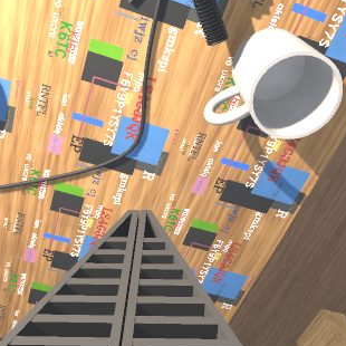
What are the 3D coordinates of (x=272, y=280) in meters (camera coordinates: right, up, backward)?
(0.452, -0.488, -1.815)

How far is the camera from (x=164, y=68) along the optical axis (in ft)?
1.233

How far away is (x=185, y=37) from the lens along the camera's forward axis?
0.362 m

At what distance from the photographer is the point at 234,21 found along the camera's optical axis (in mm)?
356

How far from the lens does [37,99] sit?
0.388 metres

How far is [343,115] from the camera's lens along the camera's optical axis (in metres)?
0.406

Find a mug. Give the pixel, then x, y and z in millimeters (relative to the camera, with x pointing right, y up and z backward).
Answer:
[283, 88], at (107, 82, -385)

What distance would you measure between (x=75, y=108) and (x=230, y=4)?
0.178m

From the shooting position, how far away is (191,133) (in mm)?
412

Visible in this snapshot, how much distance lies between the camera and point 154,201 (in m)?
0.455

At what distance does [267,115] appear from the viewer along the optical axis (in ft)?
1.163

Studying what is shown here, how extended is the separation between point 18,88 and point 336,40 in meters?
0.307

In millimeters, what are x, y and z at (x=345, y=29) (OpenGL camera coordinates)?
(157, 131, -362)
